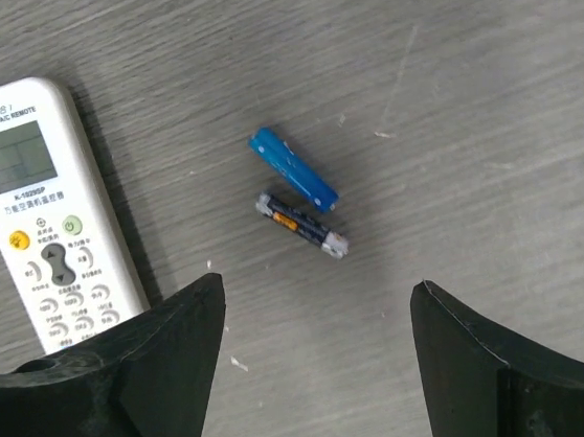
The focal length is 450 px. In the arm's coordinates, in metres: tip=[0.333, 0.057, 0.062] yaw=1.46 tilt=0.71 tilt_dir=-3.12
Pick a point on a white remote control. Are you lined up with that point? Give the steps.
White remote control: pixel (14, 124)
Where the gripper would land if it went straight down: (330, 258)
Gap right in the picture ≈ -0.123 m
Gap up in the picture ≈ 0.055 m
Picture right, in the arm's axes = (cos(yaw), sin(yaw)) = (cos(1.46), sin(1.46)) = (0.111, 0.994)
Picture up, in the arm's axes = (-sin(yaw), cos(yaw)) = (-0.994, 0.111)
Move = gap right · picture right + gap up · picture up = -0.123 · (0.111, 0.994) + 0.055 · (-0.994, 0.111) = (-0.068, -0.116) m
Target = tip + move = (0.333, 0.057) + (-0.068, -0.116) = (0.265, -0.059) m
Length of the move = √((-0.068)² + (-0.116)²) = 0.134 m
Lined up (within 0.02 m)? 0.134 ≥ 0.02, so no
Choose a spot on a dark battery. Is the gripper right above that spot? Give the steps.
Dark battery: pixel (272, 206)
Where the gripper would land if it went straight down: (330, 258)
Gap right in the picture ≈ -0.024 m
Gap up in the picture ≈ 0.023 m
Picture right, in the arm's axes = (cos(yaw), sin(yaw)) = (cos(1.46), sin(1.46)) = (0.111, 0.994)
Picture up, in the arm's axes = (-sin(yaw), cos(yaw)) = (-0.994, 0.111)
Move = gap right · picture right + gap up · picture up = -0.024 · (0.111, 0.994) + 0.023 · (-0.994, 0.111) = (-0.026, -0.021) m
Target = tip + move = (0.333, 0.057) + (-0.026, -0.021) = (0.307, 0.036) m
Length of the move = √((-0.026)² + (-0.021)²) = 0.033 m
Lined up (within 0.02 m)? 0.033 ≥ 0.02, so no
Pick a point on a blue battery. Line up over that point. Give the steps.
Blue battery: pixel (272, 148)
Where the gripper would land if it went straight down: (330, 258)
Gap right in the picture ≈ -0.023 m
Gap up in the picture ≈ 0.046 m
Picture right, in the arm's axes = (cos(yaw), sin(yaw)) = (cos(1.46), sin(1.46)) = (0.111, 0.994)
Picture up, in the arm's axes = (-sin(yaw), cos(yaw)) = (-0.994, 0.111)
Move = gap right · picture right + gap up · picture up = -0.023 · (0.111, 0.994) + 0.046 · (-0.994, 0.111) = (-0.048, -0.018) m
Target = tip + move = (0.333, 0.057) + (-0.048, -0.018) = (0.285, 0.039) m
Length of the move = √((-0.048)² + (-0.018)²) = 0.051 m
Lined up already (within 0.02 m)? 0.051 ≥ 0.02, so no
